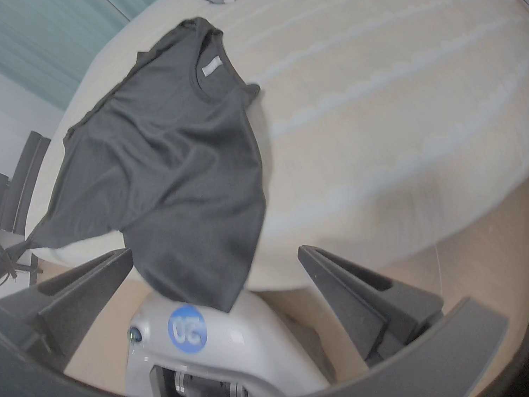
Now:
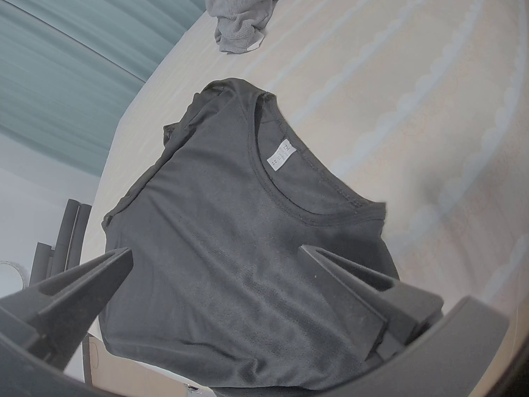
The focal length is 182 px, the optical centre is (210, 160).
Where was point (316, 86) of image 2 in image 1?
[255, 28]
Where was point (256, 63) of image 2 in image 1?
[225, 12]
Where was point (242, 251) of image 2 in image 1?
[165, 127]
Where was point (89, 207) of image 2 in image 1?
[49, 140]
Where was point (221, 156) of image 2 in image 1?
[172, 70]
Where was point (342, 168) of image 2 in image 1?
[248, 74]
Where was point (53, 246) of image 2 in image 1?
[10, 177]
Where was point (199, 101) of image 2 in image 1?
[169, 34]
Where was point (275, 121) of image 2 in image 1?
[216, 47]
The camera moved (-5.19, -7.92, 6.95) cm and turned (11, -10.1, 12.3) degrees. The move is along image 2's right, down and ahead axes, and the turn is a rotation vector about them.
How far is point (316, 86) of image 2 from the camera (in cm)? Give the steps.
Same point in image 1: (255, 28)
Lens distortion: too large to triangulate
Depth by eye ≈ 18.3 cm
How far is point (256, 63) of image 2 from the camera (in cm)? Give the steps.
Same point in image 1: (225, 12)
Lens distortion: too large to triangulate
Depth by eye ≈ 28.7 cm
